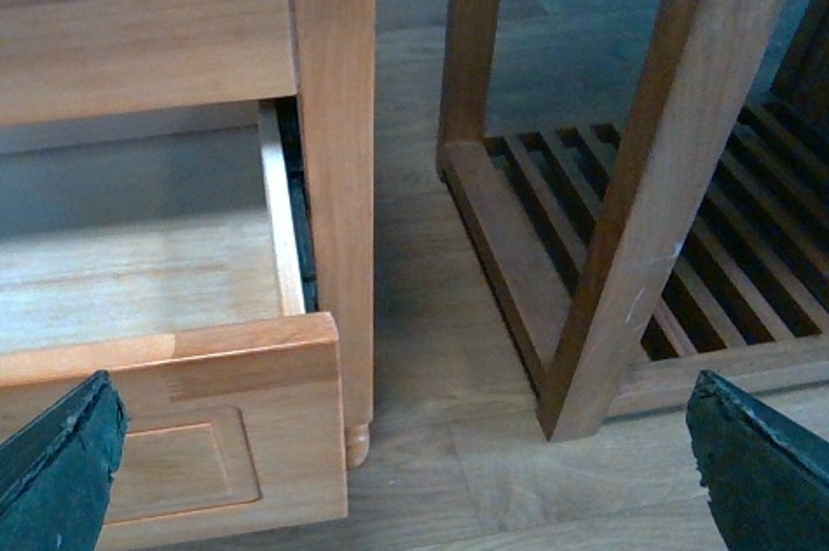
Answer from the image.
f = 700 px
What is the depth gap between the gripper fingertips and the drawer @ column 213, row 401, along the approach direction only? Give it in millimetres. Just the number.
110
how far to strafe and how far to raise or lower to aim at the drawer @ column 213, row 401
Give it in millimetres.
52 left; 108 down
